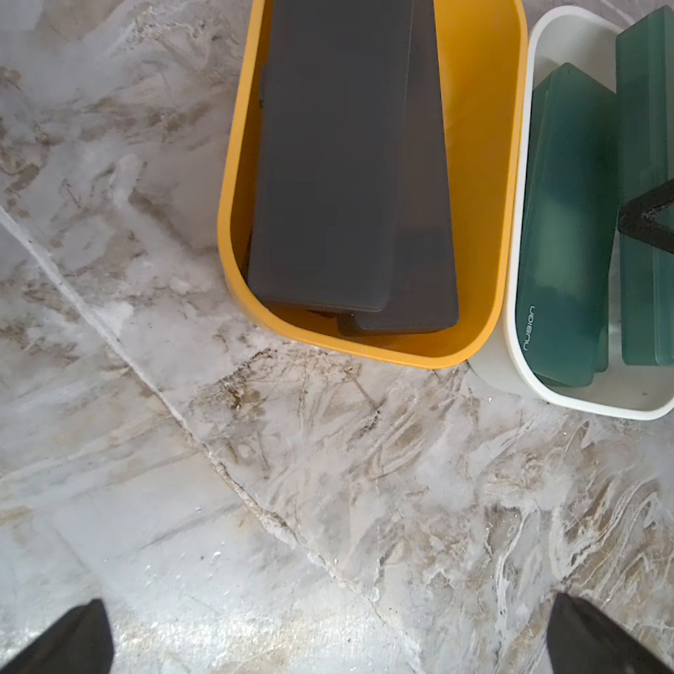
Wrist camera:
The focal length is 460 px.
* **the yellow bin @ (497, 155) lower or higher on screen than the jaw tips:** higher
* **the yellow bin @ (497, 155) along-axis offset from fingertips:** 24 cm
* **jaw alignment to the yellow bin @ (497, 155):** 10 cm right and 7 cm up
